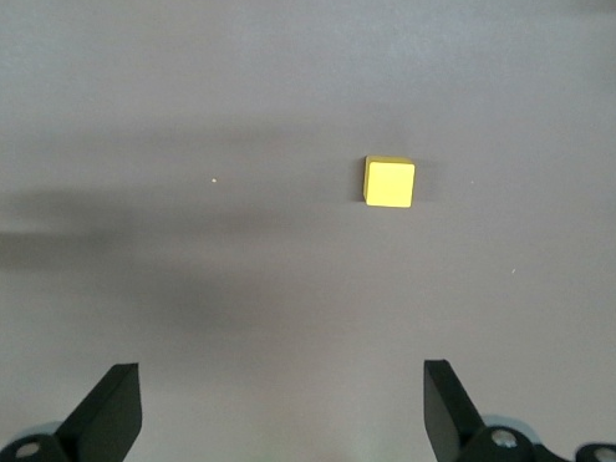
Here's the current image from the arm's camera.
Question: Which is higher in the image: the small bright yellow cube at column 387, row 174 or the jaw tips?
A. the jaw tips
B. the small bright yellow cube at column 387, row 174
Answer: B

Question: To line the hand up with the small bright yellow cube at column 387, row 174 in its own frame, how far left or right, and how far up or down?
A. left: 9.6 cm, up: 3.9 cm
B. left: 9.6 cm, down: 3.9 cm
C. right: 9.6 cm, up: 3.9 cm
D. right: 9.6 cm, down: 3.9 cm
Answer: C

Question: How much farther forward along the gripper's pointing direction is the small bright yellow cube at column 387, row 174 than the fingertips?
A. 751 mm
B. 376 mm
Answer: B

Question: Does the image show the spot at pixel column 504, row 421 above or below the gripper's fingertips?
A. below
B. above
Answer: A

